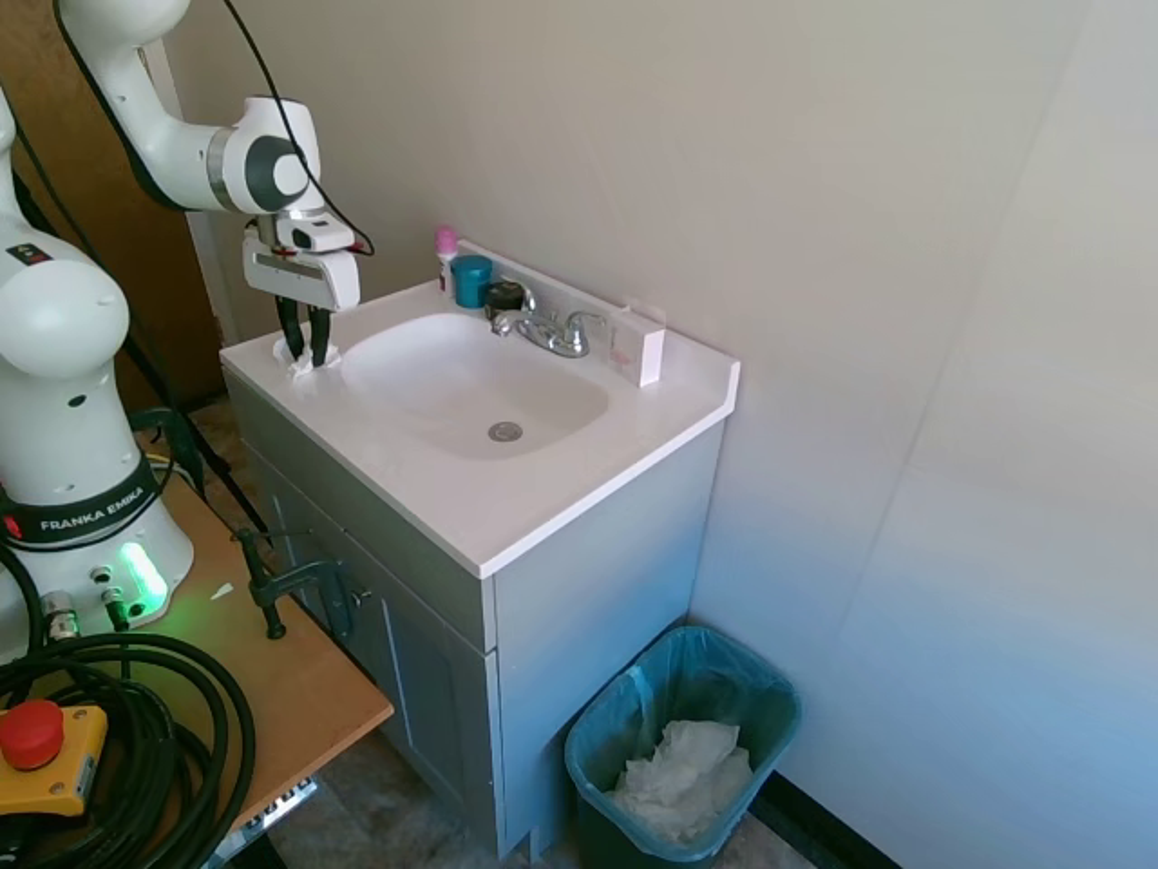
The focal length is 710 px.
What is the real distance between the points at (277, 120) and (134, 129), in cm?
15.0
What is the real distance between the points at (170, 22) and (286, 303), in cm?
40.0
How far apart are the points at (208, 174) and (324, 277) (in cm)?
17.6
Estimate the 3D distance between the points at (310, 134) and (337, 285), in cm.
18.8
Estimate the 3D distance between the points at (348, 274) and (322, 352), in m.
0.14
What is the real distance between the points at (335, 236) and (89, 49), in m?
0.30
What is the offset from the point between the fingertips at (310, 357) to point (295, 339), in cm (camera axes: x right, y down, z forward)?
-2.0, -2.6, -0.2
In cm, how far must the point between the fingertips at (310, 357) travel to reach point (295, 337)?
3.5
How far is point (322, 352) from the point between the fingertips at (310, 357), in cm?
3.6
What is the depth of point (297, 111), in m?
0.87
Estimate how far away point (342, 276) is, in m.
0.92
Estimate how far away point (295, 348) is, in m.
1.04
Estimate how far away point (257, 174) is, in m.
0.80
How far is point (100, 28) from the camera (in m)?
0.65
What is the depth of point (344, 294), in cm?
93.0
